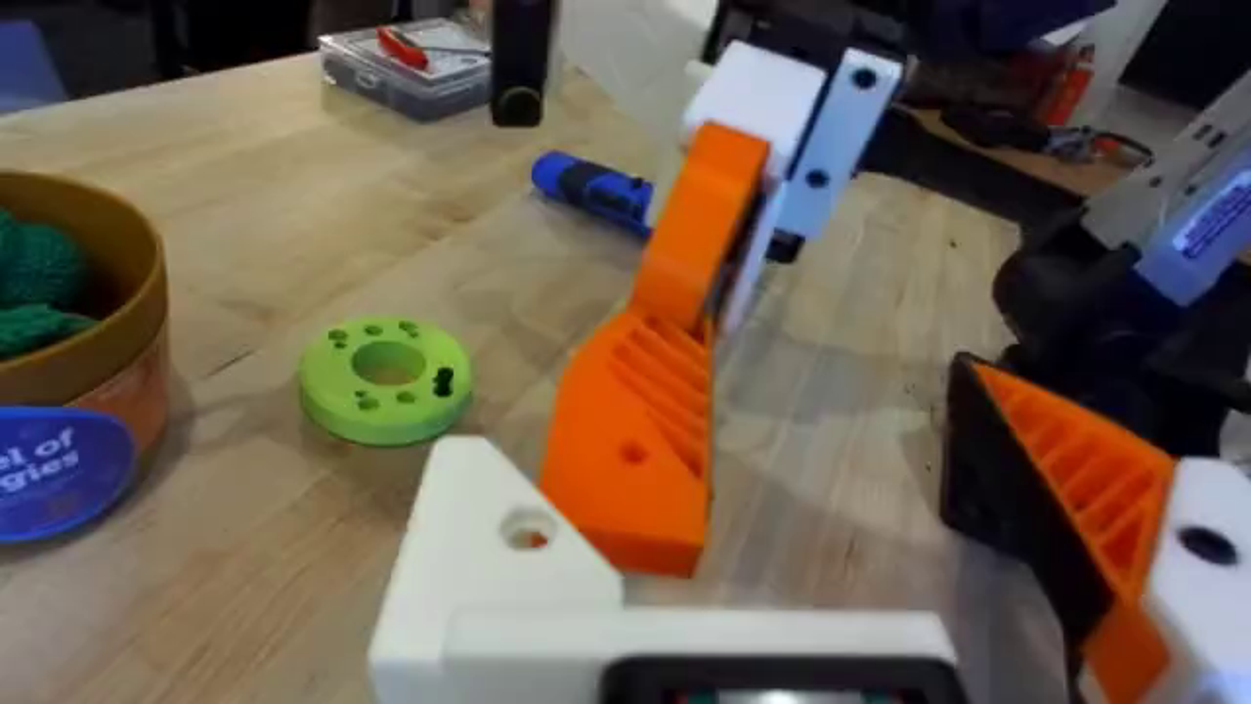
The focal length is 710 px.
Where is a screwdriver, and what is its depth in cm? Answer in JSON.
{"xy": [593, 190], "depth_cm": 59.5}
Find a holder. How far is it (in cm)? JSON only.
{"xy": [513, 552], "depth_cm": 10.5}
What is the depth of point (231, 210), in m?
0.496
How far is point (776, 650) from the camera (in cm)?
8.2
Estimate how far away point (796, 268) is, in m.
0.636
